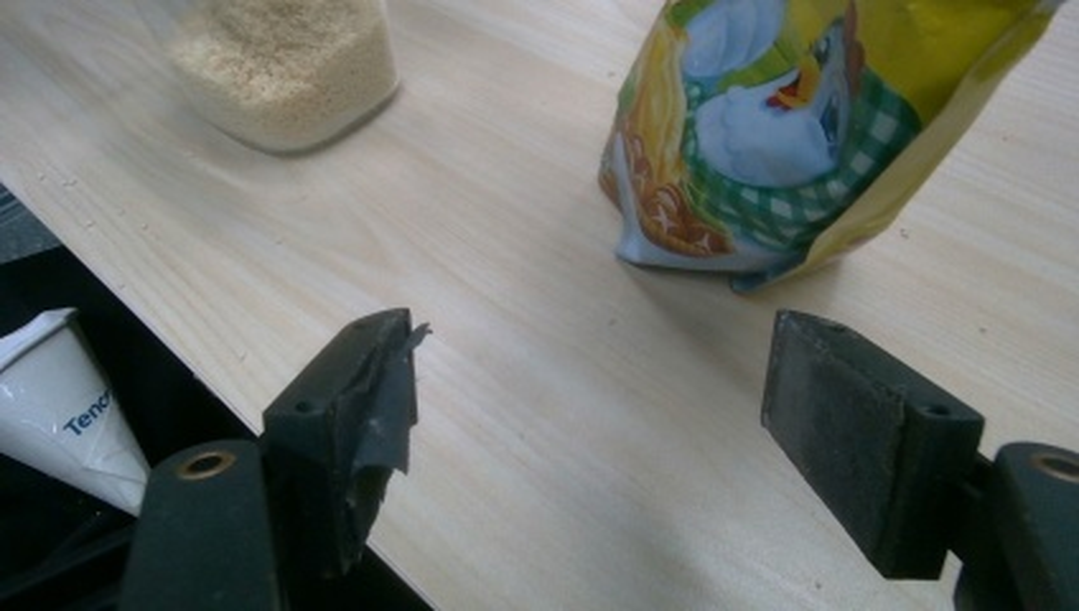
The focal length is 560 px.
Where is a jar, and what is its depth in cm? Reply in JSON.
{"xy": [283, 62], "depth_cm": 19.4}
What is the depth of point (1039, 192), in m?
0.196
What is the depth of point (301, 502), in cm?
6.7
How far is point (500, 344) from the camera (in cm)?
16.5
